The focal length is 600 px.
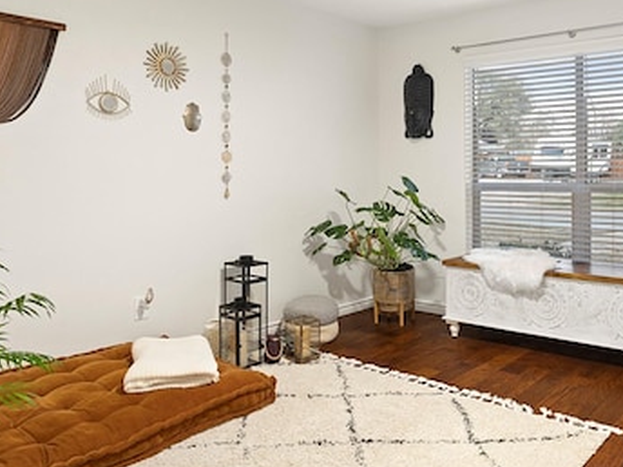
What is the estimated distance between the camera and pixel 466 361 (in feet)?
12.7

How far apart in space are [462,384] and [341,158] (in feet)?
7.65

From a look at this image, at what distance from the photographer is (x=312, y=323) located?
13.7 ft

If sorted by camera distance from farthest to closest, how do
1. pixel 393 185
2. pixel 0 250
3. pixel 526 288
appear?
pixel 393 185 > pixel 526 288 > pixel 0 250

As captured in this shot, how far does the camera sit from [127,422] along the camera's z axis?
9.11 feet

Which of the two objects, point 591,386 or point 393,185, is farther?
point 393,185

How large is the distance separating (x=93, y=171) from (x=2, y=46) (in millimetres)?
793

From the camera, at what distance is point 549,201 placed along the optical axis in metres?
4.46

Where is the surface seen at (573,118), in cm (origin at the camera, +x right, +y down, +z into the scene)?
(197, -86, 425)

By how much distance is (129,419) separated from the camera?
2796 millimetres

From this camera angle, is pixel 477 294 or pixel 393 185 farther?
pixel 393 185

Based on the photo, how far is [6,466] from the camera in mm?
2436

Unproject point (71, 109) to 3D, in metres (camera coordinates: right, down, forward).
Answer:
(-1.33, -0.71, 3.53)

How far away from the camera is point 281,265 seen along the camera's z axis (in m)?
4.71

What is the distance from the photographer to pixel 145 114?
385 centimetres

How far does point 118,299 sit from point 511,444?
2376mm

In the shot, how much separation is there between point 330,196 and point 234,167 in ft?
3.33

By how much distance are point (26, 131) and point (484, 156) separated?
3.28 m

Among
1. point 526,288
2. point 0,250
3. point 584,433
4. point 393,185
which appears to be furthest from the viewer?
point 393,185

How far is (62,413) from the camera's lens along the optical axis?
2797mm

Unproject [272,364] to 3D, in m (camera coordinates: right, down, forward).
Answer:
(-0.23, 0.82, 3.94)

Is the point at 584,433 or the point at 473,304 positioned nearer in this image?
the point at 584,433

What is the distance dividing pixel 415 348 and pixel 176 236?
178 centimetres
